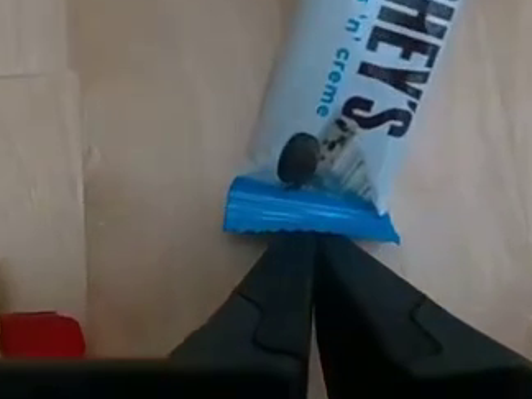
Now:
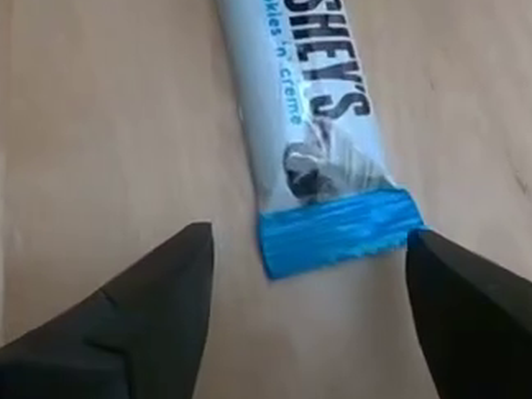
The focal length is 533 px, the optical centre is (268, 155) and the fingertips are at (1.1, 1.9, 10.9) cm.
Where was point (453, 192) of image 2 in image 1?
[531, 102]
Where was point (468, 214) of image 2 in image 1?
out of view
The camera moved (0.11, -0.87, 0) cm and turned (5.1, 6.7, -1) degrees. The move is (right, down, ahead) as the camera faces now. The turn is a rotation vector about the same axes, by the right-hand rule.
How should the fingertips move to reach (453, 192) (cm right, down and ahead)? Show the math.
Match in image 1: (531, 102)
Lens distortion: small
Without the rotation = (531, 102) rotated by (-5.1, -6.7, 1) degrees = (457, 155)
Shift in y = 155 - 192 = -37 px
Pixels from centre = 155 - 155 = 0 px
Depth = (focal length * move down - pixels from centre * move ahead) / shift = (533 * (-0.87) - 0 * 0) / (-37) = (-463.71 - 0) / (-37) = -463.71 / (-37) = 12.5 cm
Right of the camera = (x - centre x) * depth / focal length = (453 - 268) * 12.5 / 533 = 4.3 cm
Down from the camera = (y - centre y) * depth / focal length = (192 - 155) * 12.5 / 533 = 0.9 cm
Offset = (right, down, depth) - fingertips = (4.3, 0.9, 12.5) - (1.1, 1.9, 10.9) = (3.2, -1.0, 1.6) cm
Between the fingers? no
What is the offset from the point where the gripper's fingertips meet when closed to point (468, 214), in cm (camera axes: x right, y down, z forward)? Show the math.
Match in image 1: out of view, so can't triangulate
Depth by eye: about 12.0 cm
Right of the camera = (x - centre x) * depth / focal length = (468 - 268) * 12.0 / 533 = 4.5 cm
Down from the camera = (y - centre y) * depth / focal length = (214 - 155) * 12.0 / 533 = 1.3 cm
Offset = (right, down, depth) - fingertips = (4.5, 1.3, 12.0) - (1.1, 1.9, 10.9) = (3.4, -0.6, 1.1) cm
Between the fingers? maybe
